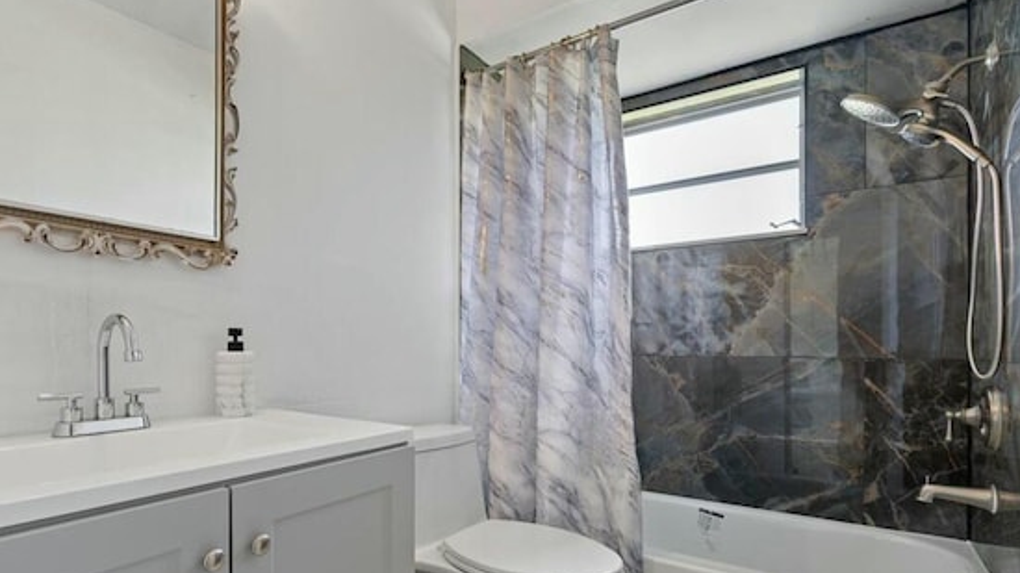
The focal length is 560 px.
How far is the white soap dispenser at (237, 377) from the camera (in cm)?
130.7
